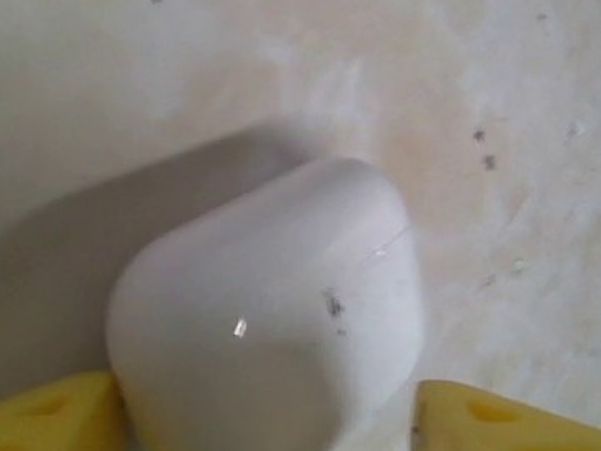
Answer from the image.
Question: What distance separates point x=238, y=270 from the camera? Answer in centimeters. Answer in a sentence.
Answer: Seen from the camera, point x=238, y=270 lies at a depth of 9.1 cm.

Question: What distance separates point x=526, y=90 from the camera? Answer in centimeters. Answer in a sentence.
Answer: Seen from the camera, point x=526, y=90 lies at a depth of 18.5 cm.

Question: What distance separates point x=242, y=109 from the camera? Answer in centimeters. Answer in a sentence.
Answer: Seen from the camera, point x=242, y=109 lies at a depth of 11.5 cm.

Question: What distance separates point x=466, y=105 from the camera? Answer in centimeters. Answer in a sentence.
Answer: Seen from the camera, point x=466, y=105 lies at a depth of 16.4 cm.

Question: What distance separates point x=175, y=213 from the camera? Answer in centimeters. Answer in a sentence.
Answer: Seen from the camera, point x=175, y=213 lies at a depth of 10.7 cm.

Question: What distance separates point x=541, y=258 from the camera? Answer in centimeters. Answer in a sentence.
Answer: Seen from the camera, point x=541, y=258 lies at a depth of 19.2 cm.

